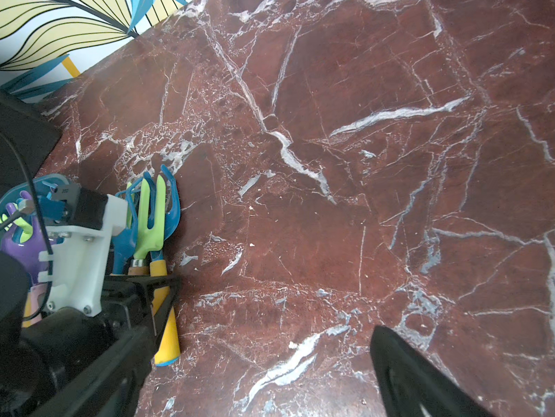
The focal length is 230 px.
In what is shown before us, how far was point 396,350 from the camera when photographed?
8.4 centimetres

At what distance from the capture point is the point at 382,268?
22.8 cm

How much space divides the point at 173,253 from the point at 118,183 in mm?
149

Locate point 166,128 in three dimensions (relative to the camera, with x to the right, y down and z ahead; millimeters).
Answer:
(-167, -112, 336)

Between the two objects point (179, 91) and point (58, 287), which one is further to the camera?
point (179, 91)

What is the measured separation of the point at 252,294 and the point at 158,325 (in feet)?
0.316

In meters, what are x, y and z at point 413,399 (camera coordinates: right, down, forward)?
(0.043, 0.056, 0.079)

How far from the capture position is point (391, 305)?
220 millimetres

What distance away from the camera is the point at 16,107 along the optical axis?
1.099 ft

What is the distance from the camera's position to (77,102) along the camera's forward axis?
1.341 ft

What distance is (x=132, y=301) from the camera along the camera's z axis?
0.184 meters

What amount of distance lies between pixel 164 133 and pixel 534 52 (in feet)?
1.382

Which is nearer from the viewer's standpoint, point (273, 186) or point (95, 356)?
point (95, 356)

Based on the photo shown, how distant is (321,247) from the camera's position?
0.245 meters

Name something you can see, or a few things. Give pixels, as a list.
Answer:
- yellow handle [167,336]

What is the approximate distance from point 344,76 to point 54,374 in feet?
1.167

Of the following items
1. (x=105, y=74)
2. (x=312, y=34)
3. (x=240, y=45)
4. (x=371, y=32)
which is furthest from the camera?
(x=105, y=74)

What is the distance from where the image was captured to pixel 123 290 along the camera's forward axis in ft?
0.615
